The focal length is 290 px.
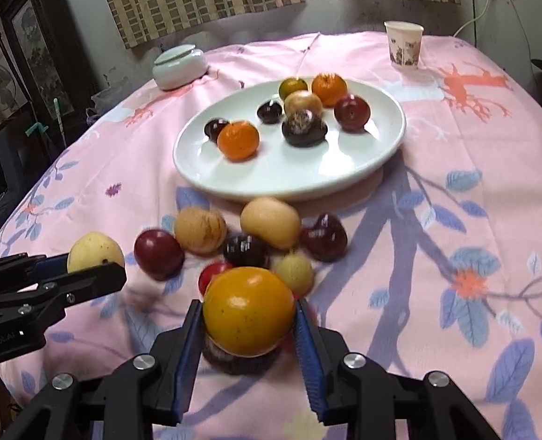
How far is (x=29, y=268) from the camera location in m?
0.14

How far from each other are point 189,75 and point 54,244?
1.600ft

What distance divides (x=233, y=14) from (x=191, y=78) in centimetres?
56.6

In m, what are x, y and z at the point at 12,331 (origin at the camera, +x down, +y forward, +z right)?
(0.045, 0.077, -0.108)

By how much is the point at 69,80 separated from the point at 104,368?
71.29 inches

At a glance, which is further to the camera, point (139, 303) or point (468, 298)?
point (139, 303)

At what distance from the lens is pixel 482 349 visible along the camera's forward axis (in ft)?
0.41

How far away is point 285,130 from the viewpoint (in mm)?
299

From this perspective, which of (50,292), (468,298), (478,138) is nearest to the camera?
(50,292)

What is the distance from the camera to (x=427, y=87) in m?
0.35

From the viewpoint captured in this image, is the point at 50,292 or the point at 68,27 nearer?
the point at 50,292

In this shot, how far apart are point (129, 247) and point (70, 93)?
5.559 ft

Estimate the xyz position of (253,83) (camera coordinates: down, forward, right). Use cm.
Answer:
(-25.3, 48.8, -2.8)

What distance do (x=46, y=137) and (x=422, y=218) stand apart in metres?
2.11

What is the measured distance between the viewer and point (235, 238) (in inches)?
7.88

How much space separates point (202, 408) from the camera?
140mm

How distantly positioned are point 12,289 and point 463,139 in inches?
17.00

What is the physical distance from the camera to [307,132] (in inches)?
11.26

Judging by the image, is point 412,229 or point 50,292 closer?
point 50,292

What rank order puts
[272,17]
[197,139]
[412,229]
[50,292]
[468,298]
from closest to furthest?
[50,292] < [468,298] < [412,229] < [197,139] < [272,17]

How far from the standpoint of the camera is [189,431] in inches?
4.64

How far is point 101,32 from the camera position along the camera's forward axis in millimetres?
1180

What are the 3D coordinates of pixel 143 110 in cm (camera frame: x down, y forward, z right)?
(-24.7, 55.7, -27.7)
